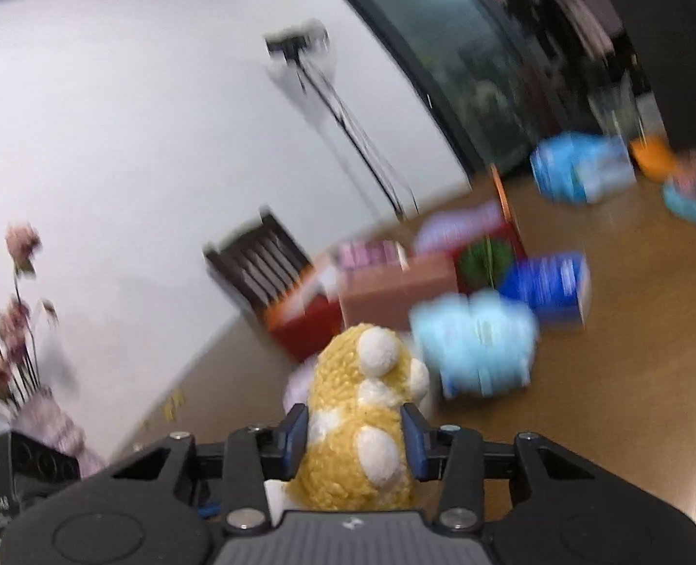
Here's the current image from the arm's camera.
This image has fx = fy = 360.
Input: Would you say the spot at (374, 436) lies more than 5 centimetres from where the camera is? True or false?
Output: true
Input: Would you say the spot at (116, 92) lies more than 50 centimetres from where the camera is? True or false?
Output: true
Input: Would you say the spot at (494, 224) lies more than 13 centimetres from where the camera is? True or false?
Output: true
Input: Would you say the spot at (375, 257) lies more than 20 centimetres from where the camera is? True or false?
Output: true
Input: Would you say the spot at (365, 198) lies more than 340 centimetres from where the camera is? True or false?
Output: false
